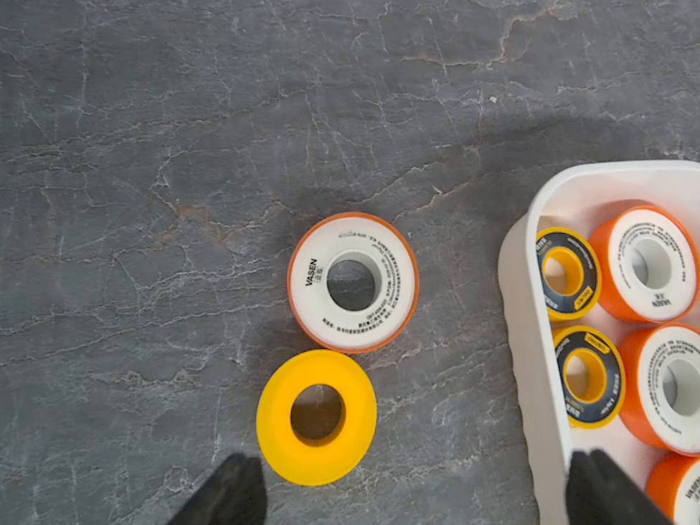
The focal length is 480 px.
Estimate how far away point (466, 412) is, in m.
0.280
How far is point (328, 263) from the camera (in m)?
0.261
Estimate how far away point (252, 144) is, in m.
0.291
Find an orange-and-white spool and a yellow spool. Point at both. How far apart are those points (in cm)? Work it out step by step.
Orange-and-white spool: pixel (641, 243), depth ≈ 31.6 cm
Yellow spool: pixel (311, 461), depth ≈ 22.9 cm
Offset in the image plane ≈ 21.8 cm
Depth offset = 31.6 - 22.9 = 8.7 cm
Total distance = √(offset in the image plane² + depth offset²) = √(21.8² + 8.7²) = 23.5 cm
